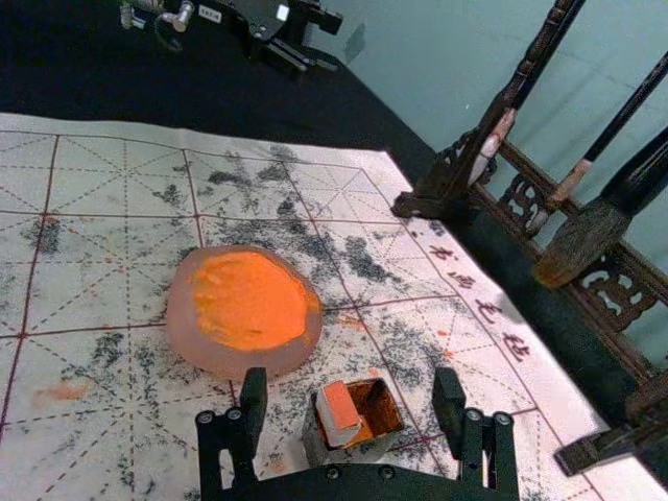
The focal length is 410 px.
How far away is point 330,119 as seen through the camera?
556mm

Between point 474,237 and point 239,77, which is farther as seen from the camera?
point 239,77

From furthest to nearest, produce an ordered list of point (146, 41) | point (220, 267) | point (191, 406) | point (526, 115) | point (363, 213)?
point (146, 41)
point (526, 115)
point (363, 213)
point (220, 267)
point (191, 406)

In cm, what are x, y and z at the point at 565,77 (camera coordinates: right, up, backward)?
(24.6, 18.2, -42.8)

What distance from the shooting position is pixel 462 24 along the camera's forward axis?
0.541 metres

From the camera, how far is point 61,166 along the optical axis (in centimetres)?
31.0

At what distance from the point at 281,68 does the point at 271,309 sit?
0.660ft

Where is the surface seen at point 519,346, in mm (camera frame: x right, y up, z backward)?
(145, -74, -317)

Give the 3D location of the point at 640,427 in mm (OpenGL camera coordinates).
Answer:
(172, -99, -227)

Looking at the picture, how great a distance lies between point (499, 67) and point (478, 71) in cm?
3.2

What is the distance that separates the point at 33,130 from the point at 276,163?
206 mm

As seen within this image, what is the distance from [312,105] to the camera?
1.879ft

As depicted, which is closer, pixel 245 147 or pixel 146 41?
pixel 245 147

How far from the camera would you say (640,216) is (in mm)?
370

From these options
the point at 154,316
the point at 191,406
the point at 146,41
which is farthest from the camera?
the point at 146,41

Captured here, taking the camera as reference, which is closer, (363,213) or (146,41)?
(363,213)

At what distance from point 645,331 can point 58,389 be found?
1.441 feet

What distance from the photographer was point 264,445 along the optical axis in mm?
204

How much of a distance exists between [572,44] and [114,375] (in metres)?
0.501

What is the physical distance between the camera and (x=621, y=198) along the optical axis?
0.245 metres

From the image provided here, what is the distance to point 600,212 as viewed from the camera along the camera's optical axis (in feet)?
0.828

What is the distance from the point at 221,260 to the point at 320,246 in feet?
0.314

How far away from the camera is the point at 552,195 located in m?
0.299
